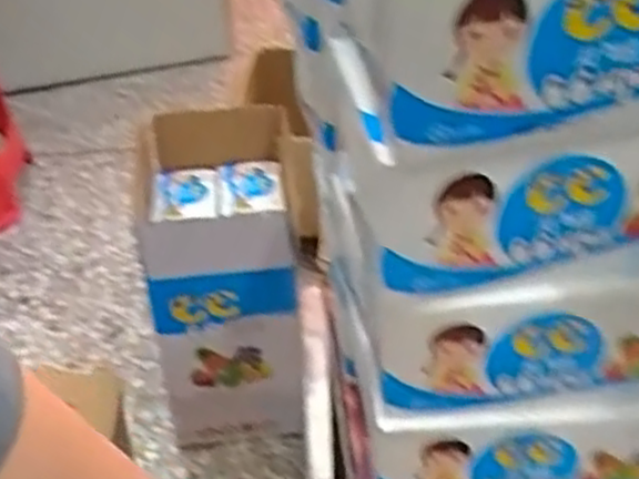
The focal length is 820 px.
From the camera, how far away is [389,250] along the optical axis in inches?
12.12

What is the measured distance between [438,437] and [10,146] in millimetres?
1896

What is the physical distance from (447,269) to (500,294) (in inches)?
1.14

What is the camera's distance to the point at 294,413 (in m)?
1.329

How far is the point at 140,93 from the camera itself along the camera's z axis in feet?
7.062

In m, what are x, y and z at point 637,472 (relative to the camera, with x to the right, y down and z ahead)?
(0.152, 0.111, 0.387)

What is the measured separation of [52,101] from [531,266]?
2.169 metres

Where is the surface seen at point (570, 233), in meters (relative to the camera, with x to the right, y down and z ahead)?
(0.096, -0.002, 0.310)

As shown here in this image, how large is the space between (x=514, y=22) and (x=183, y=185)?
1086 mm

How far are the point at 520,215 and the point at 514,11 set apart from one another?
8.4 cm

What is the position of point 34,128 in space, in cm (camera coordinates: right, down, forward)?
(-74.6, -29.2, 215.4)

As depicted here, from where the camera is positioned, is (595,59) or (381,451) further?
(381,451)

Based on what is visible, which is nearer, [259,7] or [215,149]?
[215,149]

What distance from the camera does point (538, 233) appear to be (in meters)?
0.309

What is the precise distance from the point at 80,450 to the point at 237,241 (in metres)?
0.770

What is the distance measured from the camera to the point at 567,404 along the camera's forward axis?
360 millimetres

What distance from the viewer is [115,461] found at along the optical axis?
0.350 m

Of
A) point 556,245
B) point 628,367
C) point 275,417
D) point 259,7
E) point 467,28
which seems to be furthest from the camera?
point 259,7

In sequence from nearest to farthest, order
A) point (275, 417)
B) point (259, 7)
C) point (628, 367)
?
1. point (628, 367)
2. point (275, 417)
3. point (259, 7)

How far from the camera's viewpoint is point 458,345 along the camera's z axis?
33.4 cm

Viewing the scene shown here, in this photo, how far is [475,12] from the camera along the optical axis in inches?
9.43

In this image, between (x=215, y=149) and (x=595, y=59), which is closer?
(x=595, y=59)

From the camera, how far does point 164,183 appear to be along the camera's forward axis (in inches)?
51.28
